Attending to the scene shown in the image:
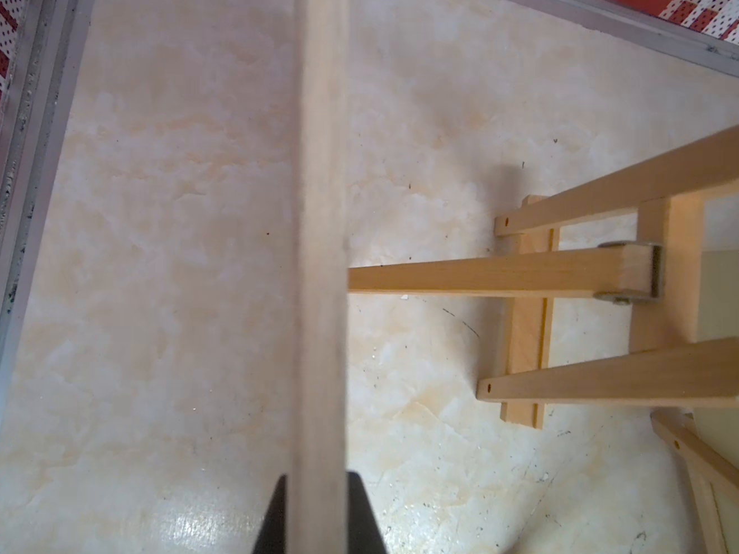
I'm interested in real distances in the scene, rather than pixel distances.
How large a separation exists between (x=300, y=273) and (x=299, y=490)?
32mm

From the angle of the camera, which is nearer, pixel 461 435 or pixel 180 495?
pixel 180 495

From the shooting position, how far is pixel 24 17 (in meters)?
0.32

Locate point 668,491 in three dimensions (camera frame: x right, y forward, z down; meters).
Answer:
(0.311, 0.448, 0.214)

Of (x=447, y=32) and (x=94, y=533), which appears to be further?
(x=447, y=32)

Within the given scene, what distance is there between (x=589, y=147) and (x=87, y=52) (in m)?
0.51

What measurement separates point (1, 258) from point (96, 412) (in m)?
0.15

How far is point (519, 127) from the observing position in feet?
1.39

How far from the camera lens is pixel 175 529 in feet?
0.96

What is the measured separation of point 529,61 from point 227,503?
508 mm

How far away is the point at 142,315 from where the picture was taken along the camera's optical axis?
0.967 ft

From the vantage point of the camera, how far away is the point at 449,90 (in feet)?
1.32

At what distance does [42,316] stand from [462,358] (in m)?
0.38

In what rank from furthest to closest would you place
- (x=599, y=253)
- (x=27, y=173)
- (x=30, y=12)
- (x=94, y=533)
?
1. (x=30, y=12)
2. (x=27, y=173)
3. (x=94, y=533)
4. (x=599, y=253)

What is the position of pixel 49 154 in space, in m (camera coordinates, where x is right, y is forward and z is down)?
(-0.271, 0.283, -0.097)

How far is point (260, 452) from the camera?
0.32 m

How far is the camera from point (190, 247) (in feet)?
1.02

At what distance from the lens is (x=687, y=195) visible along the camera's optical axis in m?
0.16

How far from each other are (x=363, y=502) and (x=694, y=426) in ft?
1.50

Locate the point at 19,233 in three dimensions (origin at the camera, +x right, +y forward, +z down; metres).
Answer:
(-0.304, 0.286, -0.036)

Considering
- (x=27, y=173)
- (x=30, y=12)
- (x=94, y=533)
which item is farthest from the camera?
(x=30, y=12)

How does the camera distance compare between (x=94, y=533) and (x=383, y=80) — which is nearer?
(x=94, y=533)

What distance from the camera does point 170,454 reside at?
29.4 centimetres
